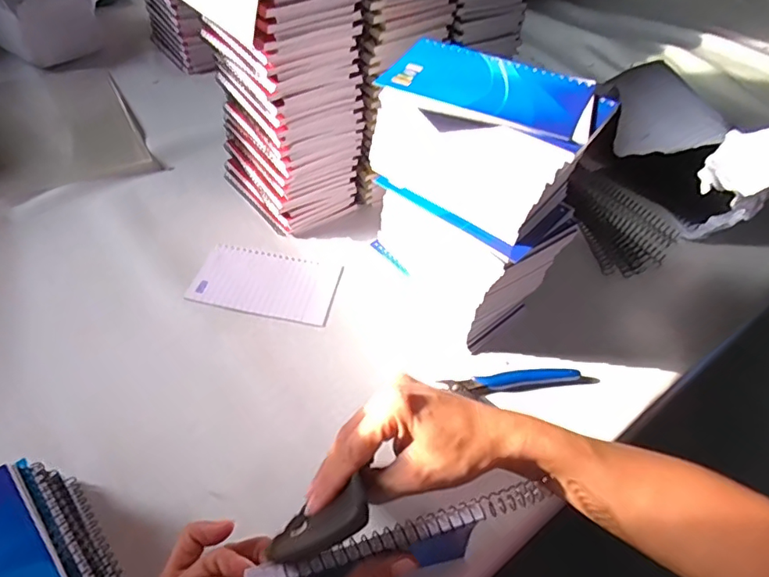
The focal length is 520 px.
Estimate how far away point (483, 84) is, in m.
0.346
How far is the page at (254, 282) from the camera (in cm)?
50.3
